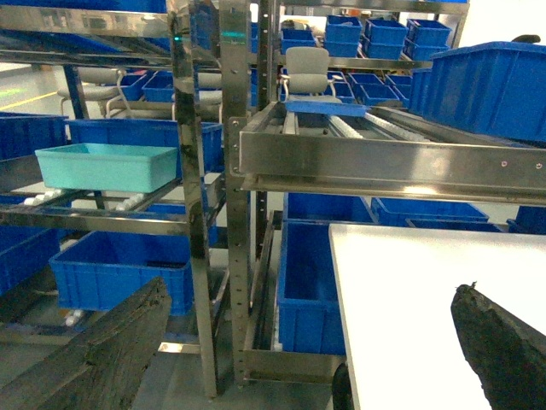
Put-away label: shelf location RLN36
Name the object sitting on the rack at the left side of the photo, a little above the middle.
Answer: It is a teal plastic bin.
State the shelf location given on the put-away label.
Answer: The shelf location is RLN36.
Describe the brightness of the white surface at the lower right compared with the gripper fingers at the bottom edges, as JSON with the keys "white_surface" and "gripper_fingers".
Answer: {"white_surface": "very bright", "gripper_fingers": "dark"}
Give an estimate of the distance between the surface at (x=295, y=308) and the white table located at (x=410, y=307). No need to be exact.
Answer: About 39cm
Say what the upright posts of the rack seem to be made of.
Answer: The upright posts seem to be made of metal.
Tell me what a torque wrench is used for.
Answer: A torque wrench is used to tighten a bolt or nut to a set torque.
